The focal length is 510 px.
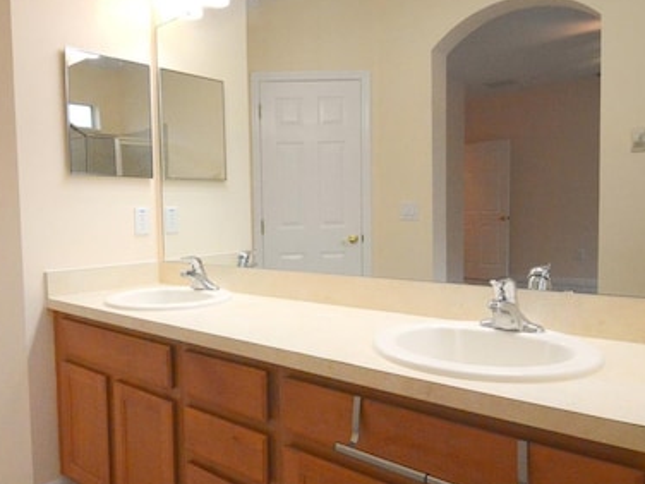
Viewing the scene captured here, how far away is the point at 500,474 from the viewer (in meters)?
0.90

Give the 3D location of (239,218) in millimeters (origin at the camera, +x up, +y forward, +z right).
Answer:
(90, 1975, -334)

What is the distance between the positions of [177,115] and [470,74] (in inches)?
47.7

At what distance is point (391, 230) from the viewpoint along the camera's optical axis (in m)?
1.63

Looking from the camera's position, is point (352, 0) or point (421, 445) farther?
point (352, 0)

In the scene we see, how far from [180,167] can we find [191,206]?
18 centimetres

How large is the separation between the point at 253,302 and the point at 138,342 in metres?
0.42

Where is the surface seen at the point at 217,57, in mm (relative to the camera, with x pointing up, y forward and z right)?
(747, 2025, -434)

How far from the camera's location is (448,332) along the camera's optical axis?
4.34 ft

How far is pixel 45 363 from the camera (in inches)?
70.8

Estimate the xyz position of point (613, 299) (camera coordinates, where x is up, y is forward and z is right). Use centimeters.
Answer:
(-13, 128, 65)

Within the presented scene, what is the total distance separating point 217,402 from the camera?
130 centimetres

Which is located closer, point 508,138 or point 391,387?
point 391,387

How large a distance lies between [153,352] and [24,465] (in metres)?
0.87

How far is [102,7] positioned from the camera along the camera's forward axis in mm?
1959

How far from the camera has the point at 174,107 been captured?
214cm

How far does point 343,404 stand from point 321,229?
787mm

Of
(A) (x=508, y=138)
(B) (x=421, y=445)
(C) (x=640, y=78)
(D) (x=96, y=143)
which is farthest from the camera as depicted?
(D) (x=96, y=143)

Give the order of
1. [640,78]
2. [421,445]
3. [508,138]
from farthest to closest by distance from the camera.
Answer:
[508,138]
[640,78]
[421,445]

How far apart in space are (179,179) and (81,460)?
1173 millimetres

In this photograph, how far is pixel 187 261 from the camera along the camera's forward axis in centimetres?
199

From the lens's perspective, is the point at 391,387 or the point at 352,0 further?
the point at 352,0

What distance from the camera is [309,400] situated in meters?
1.12
